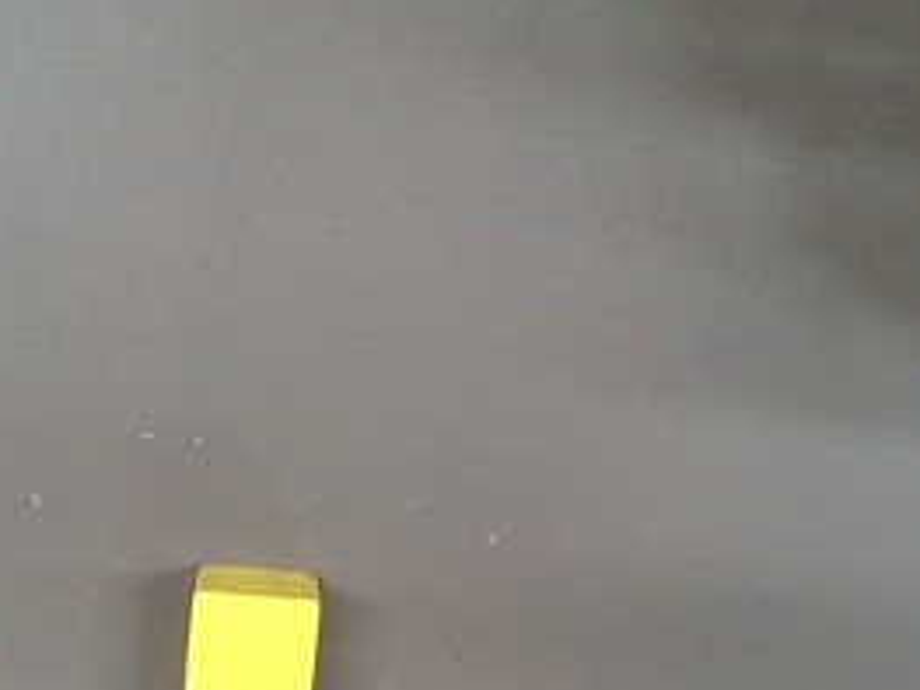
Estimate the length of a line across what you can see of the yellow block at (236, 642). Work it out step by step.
Real size ≈ 5.3 cm
Edges: (185, 638), (321, 649)
Apparent size = √((321 − 185)² + (649 − 638)²) = 136 px
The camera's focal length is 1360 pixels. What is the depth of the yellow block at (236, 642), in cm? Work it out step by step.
Distance from the camera = focal length × real size / apparent size = 1360 × 5.3 / 136 = 53.0 cm
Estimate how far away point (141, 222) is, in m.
0.555
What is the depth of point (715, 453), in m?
0.573
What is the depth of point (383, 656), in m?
0.580
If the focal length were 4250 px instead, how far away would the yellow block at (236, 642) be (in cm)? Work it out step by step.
Distance from the camera = focal length × real size / apparent size = 4250 × 5.3 / 136 = 165.6 cm
